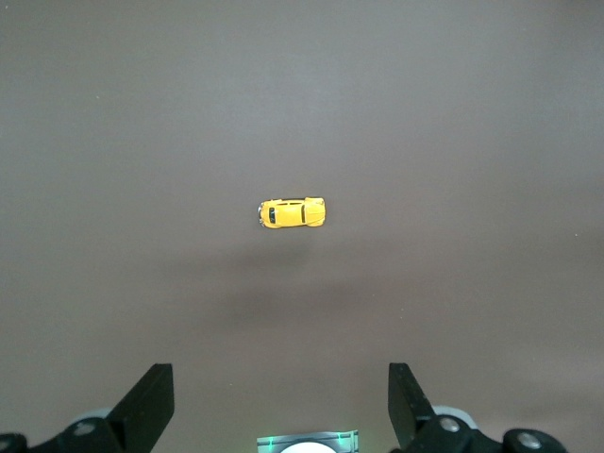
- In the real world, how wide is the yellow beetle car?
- It's about 4.5 cm across.
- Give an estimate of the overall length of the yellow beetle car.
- It comes to about 10.8 cm.
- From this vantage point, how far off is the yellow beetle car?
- Roughly 58.6 cm.
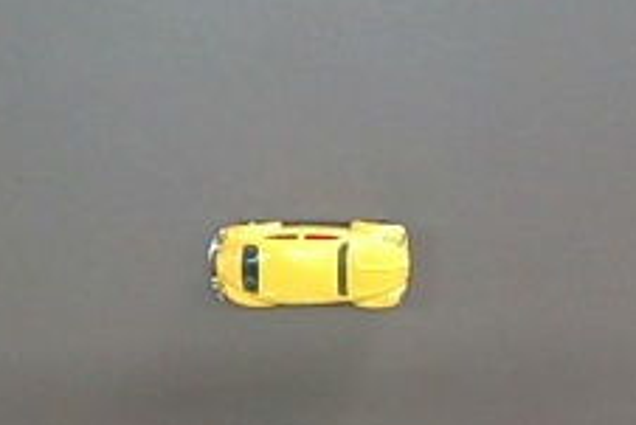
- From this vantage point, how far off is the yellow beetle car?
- Roughly 58.5 cm.
